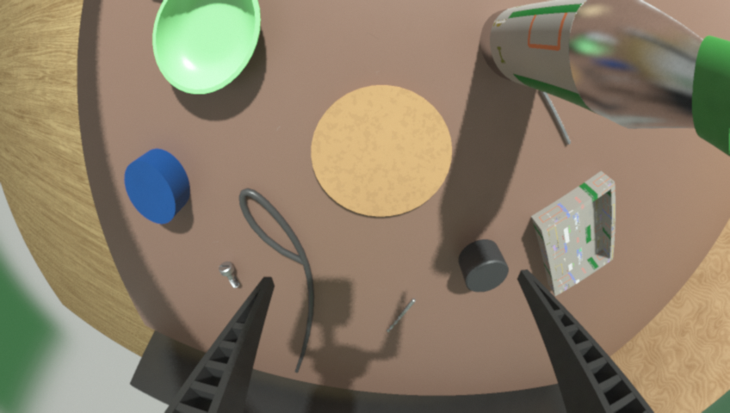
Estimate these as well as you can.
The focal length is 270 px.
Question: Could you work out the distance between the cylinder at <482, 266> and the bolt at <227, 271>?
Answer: 0.227 meters

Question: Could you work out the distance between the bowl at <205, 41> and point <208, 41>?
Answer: 0.003 meters

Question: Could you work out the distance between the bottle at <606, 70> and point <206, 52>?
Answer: 0.204 meters

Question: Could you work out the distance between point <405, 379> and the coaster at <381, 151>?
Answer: 0.398 meters

